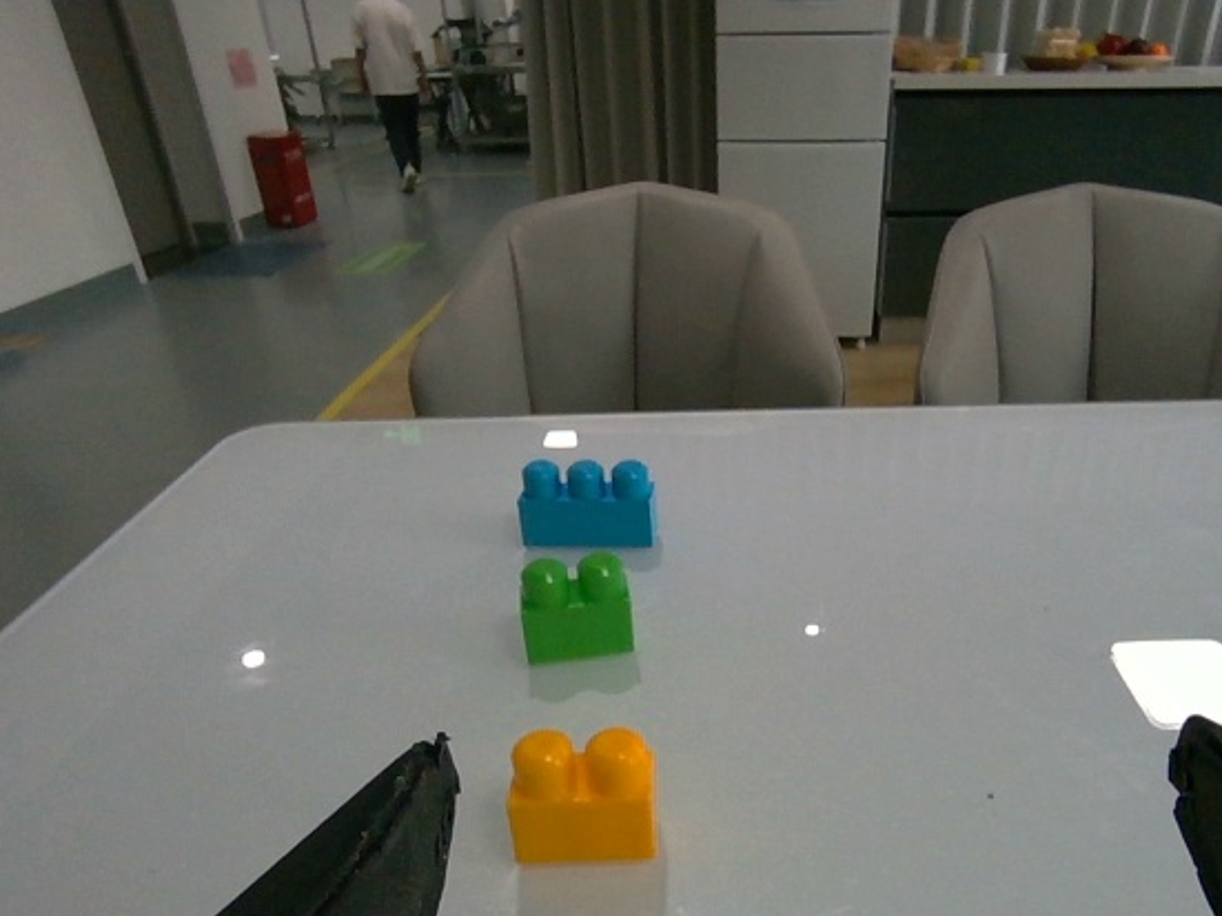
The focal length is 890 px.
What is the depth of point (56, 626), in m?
0.58
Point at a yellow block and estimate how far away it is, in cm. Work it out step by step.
Position in the image: (582, 797)
Endpoints: (508, 799), (654, 793)
Apparent size = √((654 − 508)² + (799 − 793)²) = 146 px
Actual size ≈ 6.3 cm
Depth = focal length × actual size / apparent size = 890 × 6.3 / 146 = 38.4 cm
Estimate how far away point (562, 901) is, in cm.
38.4
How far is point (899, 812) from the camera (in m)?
0.42
